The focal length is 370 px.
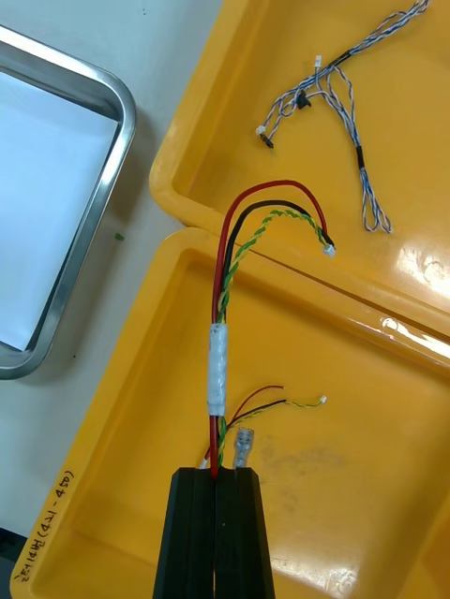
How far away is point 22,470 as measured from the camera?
0.328m

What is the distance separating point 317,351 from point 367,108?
0.703 feet

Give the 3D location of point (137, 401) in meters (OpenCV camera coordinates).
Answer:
(-0.070, 0.090, 0.325)

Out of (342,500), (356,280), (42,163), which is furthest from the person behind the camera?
(342,500)

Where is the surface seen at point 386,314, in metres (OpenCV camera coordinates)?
(0.119, 0.011, 0.259)

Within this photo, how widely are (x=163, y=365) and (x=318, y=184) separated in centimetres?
20.6

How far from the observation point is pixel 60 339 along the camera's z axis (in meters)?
0.322

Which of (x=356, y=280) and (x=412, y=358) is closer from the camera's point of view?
(x=356, y=280)

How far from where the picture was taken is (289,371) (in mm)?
325

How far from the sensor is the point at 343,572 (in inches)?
13.24

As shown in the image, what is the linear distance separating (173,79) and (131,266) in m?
0.164

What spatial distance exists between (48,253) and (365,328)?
0.262m

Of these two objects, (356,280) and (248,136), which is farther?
(248,136)

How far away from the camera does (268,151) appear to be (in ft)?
1.033

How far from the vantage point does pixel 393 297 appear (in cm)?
26.0

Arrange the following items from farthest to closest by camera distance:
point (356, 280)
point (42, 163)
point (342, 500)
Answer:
point (342, 500), point (42, 163), point (356, 280)

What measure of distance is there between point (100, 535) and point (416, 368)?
0.322 meters

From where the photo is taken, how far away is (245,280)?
311mm

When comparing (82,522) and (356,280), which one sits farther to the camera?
(82,522)

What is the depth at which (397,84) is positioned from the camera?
313 mm

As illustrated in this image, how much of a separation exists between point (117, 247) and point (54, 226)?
0.056 meters

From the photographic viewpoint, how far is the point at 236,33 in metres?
0.251

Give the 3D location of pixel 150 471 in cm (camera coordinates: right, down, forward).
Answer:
(-5.9, 15.4, 32.8)
